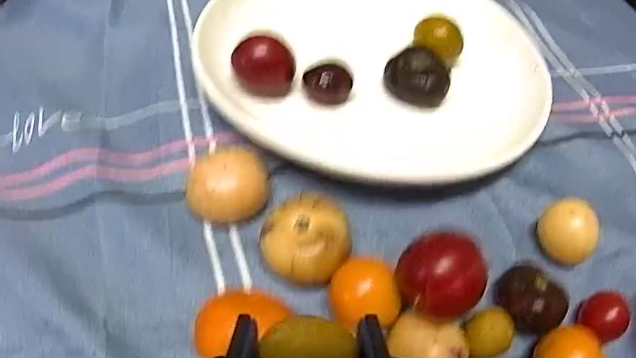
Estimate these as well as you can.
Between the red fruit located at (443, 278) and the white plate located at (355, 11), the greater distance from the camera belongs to the white plate.
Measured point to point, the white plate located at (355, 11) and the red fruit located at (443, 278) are 262 millimeters apart.
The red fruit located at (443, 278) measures 37 millimeters across.
